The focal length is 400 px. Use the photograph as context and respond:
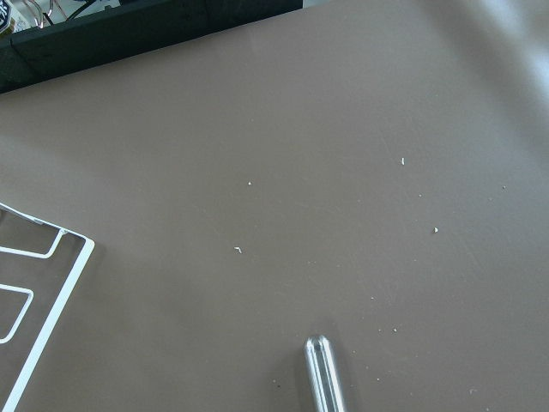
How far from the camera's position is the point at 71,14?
0.439 m

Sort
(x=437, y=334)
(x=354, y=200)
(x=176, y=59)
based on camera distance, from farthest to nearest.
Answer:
(x=176, y=59)
(x=354, y=200)
(x=437, y=334)

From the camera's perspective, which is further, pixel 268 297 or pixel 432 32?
pixel 432 32

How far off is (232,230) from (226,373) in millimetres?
120

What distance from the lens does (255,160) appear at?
382 millimetres

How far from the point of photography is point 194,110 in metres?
0.399

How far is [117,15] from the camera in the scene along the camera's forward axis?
0.377 meters

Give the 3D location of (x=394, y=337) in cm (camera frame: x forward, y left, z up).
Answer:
(33.0, -9.9, -10.7)

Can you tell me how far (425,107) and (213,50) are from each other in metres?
0.226

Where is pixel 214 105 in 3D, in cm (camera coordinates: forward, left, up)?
(40.1, 6.1, 10.4)

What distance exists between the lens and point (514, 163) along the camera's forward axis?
0.378 metres

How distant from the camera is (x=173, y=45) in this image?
0.425 m

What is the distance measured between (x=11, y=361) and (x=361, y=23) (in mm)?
462

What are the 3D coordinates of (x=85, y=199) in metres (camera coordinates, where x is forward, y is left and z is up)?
(0.370, 0.176, 0.008)

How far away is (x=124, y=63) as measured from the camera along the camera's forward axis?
41.8cm

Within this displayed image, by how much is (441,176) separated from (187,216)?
0.239 meters

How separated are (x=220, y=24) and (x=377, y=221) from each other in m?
0.264

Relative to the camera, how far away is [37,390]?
320mm

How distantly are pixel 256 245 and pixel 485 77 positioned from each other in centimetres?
29.1

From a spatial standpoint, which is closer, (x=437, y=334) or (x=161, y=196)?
(x=437, y=334)

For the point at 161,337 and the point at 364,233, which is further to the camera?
the point at 364,233

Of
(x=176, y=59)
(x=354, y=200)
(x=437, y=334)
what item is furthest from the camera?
(x=176, y=59)

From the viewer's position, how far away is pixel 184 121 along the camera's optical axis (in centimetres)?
39.6
